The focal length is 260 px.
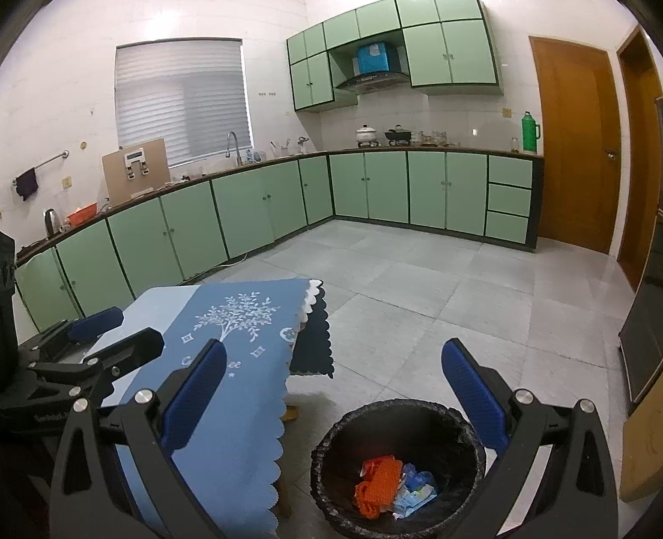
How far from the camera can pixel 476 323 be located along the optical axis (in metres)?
1.121

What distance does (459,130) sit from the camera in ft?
6.853

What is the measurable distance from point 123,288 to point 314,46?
302.7 centimetres

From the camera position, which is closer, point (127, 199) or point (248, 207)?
point (127, 199)

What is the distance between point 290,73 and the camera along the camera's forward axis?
8.338ft

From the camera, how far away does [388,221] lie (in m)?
2.507

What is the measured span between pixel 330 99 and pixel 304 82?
18.50 inches

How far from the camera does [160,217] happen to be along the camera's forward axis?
1565 millimetres

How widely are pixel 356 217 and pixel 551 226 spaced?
2.053 m

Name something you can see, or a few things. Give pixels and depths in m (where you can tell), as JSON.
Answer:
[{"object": "black-lined trash bin", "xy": [419, 412], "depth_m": 0.505}, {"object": "blue tree-print cloth", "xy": [239, 331], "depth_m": 0.501}, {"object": "blue-white wrapper", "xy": [414, 490]}]

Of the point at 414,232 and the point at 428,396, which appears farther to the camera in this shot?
the point at 414,232

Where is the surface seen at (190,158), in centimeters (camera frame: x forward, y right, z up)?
(205.2, -132.5, 104.2)

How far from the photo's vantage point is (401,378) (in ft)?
3.051

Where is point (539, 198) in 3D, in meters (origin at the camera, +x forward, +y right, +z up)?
(1.457, 1.562, 0.534)

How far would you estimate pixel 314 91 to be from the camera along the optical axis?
2.472 m

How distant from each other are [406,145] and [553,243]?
171.4cm

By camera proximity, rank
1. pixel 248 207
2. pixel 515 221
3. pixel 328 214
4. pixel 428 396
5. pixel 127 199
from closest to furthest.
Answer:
pixel 428 396
pixel 127 199
pixel 515 221
pixel 248 207
pixel 328 214

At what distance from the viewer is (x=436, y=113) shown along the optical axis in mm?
2152
